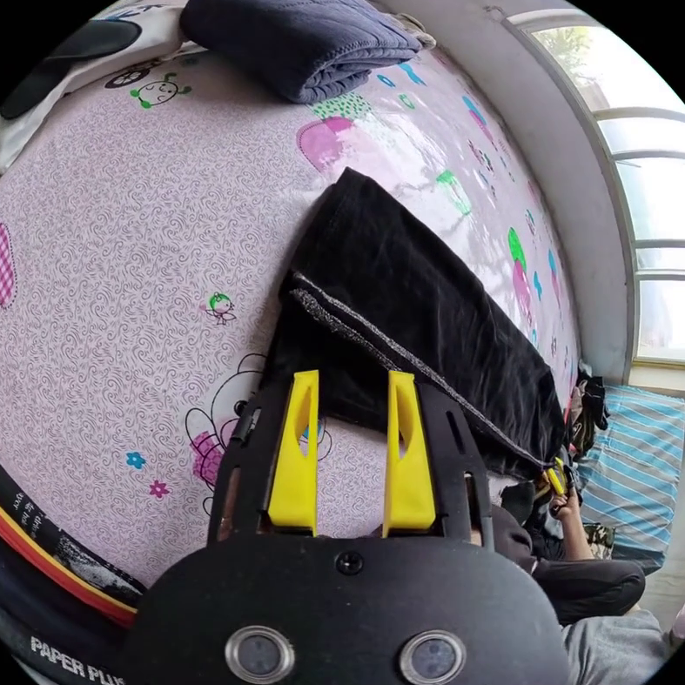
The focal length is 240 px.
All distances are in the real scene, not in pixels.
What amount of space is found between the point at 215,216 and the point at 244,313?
91 millimetres

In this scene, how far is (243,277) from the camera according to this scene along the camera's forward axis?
0.649 ft

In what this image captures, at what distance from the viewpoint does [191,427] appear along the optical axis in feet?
0.542

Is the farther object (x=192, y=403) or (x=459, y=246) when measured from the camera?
(x=459, y=246)

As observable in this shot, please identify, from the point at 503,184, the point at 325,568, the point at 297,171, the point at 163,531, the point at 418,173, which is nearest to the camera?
the point at 325,568

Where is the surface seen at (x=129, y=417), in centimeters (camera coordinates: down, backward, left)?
(5.1, -13.9, 16.4)

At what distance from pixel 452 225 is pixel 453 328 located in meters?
0.196

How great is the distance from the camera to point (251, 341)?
0.653 ft

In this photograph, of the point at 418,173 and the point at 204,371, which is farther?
the point at 418,173

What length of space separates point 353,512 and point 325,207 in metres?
0.331

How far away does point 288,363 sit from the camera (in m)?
0.207

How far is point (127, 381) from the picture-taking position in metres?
0.141

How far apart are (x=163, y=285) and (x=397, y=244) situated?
0.238m

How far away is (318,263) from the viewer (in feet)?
0.727

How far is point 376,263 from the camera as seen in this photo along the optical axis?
0.255 metres

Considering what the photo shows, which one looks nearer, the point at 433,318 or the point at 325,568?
the point at 325,568

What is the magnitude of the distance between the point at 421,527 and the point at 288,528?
0.126 feet

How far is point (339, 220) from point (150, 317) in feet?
0.628

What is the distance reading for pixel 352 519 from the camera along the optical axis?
0.780ft

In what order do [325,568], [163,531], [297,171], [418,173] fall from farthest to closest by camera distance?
[418,173] > [297,171] > [163,531] > [325,568]

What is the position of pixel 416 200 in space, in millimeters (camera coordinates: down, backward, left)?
(-215, -330, -109)

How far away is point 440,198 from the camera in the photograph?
1.211ft

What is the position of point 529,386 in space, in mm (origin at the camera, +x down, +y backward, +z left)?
(94, -507, -475)
